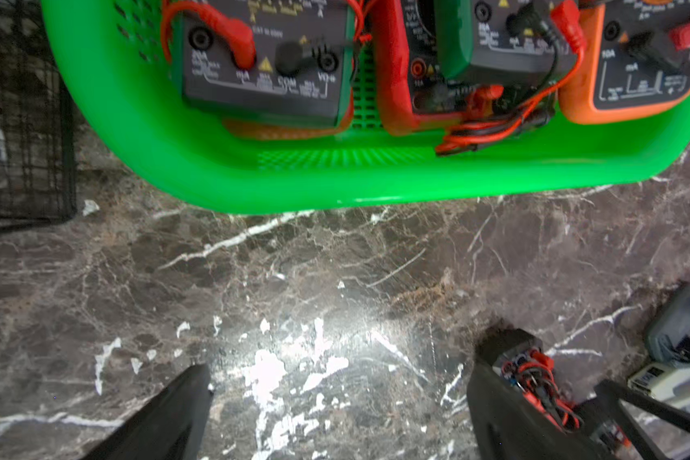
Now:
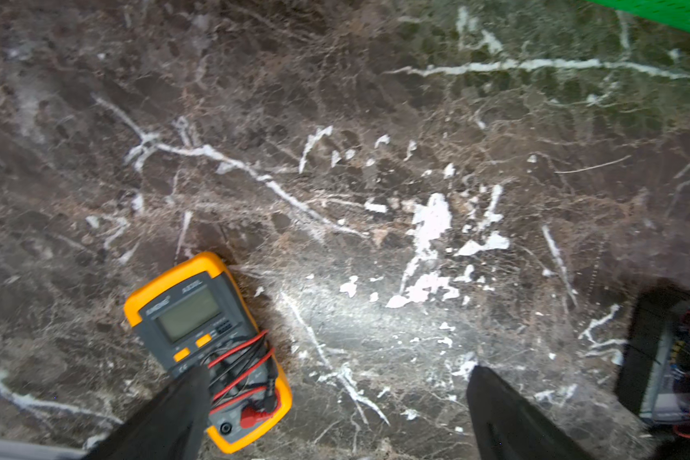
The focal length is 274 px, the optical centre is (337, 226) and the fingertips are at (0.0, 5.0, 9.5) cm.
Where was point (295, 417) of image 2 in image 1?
out of view
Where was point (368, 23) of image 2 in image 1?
[120, 231]
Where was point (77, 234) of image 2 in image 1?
out of view
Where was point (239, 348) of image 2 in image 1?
out of view
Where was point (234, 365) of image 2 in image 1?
out of view
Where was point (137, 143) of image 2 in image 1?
out of view
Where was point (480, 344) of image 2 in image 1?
[355, 452]
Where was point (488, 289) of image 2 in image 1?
[345, 405]
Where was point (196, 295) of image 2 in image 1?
out of view
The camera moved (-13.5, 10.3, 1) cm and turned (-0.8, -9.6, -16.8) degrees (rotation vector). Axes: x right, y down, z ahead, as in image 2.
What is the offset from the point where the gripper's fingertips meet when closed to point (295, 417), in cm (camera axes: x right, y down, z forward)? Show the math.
Match in image 1: out of view, so can't triangulate
Estimated depth ≈ 26.8 cm
Right of the camera ≈ -4.1 cm
Down from the camera ≈ 17.6 cm
From the fingertips = (right, down, depth) - fingertips = (-4.1, 17.6, 26.8) - (0.0, 5.0, 9.5) = (-4.1, 12.6, 17.3) cm
Would closing now pinch that exact spot? no
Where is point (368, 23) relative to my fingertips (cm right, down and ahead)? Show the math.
Match in image 1: (120, 231)
Lens distortion: small
Corrected for the turn = (120, 231) rotated by (0.8, 9.6, 16.8) degrees = (193, 177)
Disparity in x = 193 - 368 = -175 px
Pixels from centre = 193 - 337 = -144 px
Depth = (focal length * move right - pixels from centre * move ahead) / disparity = (274 * (-13.5) - (-144) * 1) / (-175) = (-3699 - (-144)) / (-175) = -3555 / (-175) = 20.3 cm
Right of the camera ≈ 2.3 cm
Down from the camera ≈ -14.1 cm
From the fingertips = (right, down, depth) - fingertips = (2.3, -14.1, 20.3) - (0.0, 5.0, 9.5) = (2.3, -19.1, 10.8) cm
Would closing now pinch that exact spot? no
